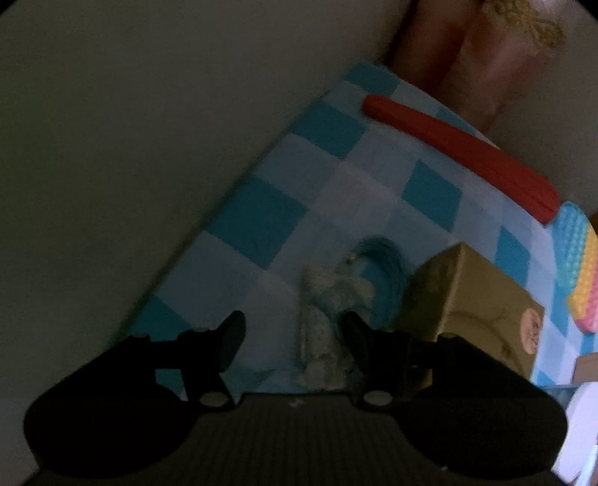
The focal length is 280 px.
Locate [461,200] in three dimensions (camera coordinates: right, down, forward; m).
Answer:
(0.152, -0.046, 0.222)

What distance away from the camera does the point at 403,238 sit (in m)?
0.196

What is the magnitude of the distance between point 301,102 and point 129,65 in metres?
0.175

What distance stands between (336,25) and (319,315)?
215mm

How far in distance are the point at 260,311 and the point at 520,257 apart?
0.253 meters

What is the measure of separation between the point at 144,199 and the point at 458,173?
265mm

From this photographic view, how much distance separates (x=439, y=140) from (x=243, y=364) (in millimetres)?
259

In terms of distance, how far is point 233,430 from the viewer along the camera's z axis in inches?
1.87

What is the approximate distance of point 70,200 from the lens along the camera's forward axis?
2.89 inches

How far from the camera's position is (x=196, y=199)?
163mm

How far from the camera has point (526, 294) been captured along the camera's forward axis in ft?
0.414

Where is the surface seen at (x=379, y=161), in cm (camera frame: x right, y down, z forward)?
(7.0, -7.5, 22.0)

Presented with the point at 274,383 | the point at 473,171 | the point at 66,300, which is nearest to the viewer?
the point at 66,300

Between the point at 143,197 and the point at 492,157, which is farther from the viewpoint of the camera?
the point at 492,157

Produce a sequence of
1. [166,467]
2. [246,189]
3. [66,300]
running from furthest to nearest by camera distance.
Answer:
[246,189] → [66,300] → [166,467]

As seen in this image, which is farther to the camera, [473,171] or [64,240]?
[473,171]

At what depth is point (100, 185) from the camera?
0.278 feet

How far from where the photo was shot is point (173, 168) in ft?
0.407

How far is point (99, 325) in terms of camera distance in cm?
12.8

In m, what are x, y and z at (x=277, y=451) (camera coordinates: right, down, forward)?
(-0.004, 0.038, 0.042)

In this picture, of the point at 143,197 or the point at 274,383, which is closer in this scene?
the point at 143,197

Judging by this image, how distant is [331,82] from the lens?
0.241 m

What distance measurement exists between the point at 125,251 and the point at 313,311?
110 mm
